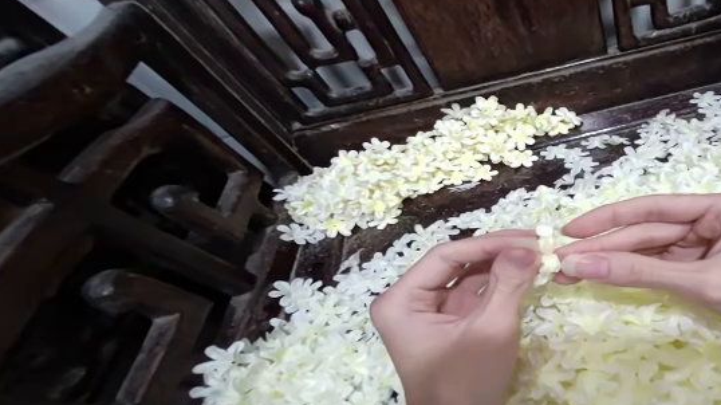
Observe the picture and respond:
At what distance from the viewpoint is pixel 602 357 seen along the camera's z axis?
0.183m

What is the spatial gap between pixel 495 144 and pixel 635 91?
18.0cm

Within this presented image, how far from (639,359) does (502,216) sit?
0.718ft

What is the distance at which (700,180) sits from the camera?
0.880 feet

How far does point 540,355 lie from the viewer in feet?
0.666

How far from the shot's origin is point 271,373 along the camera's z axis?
0.339 m

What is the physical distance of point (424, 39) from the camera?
17.52 inches

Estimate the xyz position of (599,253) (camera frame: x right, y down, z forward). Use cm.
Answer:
(9.6, 2.7, 16.7)

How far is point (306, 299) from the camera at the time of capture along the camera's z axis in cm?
41.2

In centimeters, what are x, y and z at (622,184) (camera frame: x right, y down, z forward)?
(19.9, -2.6, 31.5)

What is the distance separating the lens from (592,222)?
17.7 cm

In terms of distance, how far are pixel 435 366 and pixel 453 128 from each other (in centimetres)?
35.0

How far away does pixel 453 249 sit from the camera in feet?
0.672

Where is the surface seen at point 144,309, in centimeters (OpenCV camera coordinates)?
(-12.6, 9.4, 36.2)

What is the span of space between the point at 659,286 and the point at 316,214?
37.4cm

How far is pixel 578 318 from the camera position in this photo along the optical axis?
0.199m
